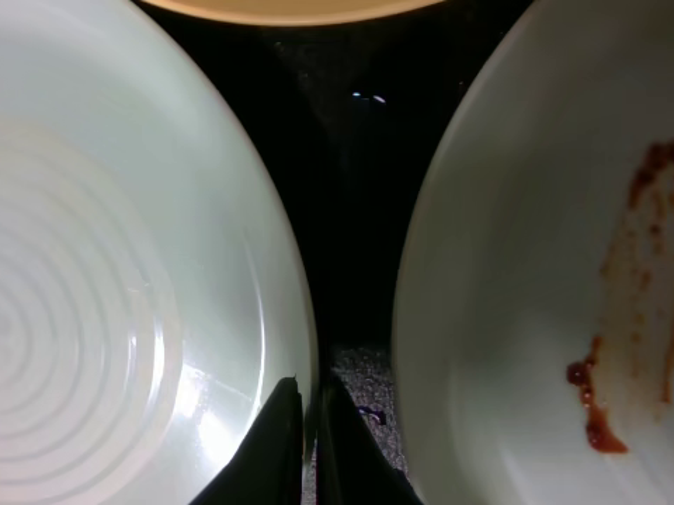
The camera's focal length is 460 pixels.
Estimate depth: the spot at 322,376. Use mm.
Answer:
~104 mm
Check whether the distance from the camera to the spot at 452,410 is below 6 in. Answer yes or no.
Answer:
yes
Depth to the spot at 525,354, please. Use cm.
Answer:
~9.6 cm
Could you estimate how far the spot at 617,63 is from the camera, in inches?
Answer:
~3.2 in
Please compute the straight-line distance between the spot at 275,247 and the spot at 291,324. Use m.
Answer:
~0.017 m
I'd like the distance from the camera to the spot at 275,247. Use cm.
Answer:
~9.8 cm
